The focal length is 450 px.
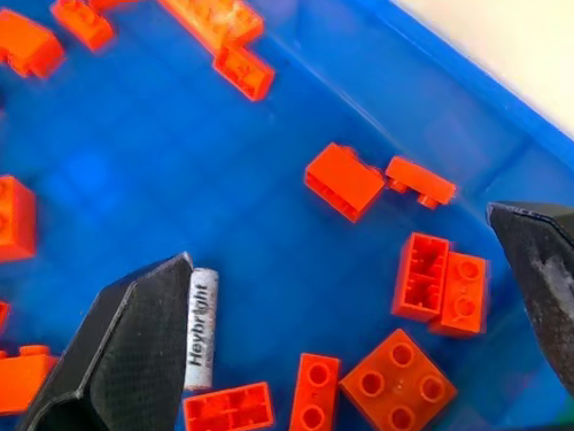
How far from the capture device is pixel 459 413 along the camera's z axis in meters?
0.17

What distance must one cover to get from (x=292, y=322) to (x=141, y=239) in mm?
71

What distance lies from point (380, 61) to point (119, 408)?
0.20 metres

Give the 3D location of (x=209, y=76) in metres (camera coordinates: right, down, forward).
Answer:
(-0.038, -0.068, 0.224)

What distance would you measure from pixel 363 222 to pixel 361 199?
0.01 metres

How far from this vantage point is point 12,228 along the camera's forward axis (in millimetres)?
178

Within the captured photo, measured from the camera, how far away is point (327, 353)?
0.585 ft

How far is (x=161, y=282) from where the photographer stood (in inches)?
3.57

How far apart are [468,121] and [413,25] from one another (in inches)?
2.16

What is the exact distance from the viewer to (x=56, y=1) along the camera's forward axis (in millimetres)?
238

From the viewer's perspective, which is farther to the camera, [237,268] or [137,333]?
[237,268]

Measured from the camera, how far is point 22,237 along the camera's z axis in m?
0.18

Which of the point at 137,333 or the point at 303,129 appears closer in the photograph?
the point at 137,333

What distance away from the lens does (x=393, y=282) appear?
193 mm

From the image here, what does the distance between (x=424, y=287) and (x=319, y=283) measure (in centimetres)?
4.2

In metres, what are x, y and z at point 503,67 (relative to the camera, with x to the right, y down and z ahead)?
(0.113, -0.077, 0.233)

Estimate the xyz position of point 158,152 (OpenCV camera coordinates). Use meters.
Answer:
(-0.058, -0.028, 0.206)

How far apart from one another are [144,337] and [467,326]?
13.4 cm

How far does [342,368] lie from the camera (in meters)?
0.18

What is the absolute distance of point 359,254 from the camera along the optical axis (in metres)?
0.20
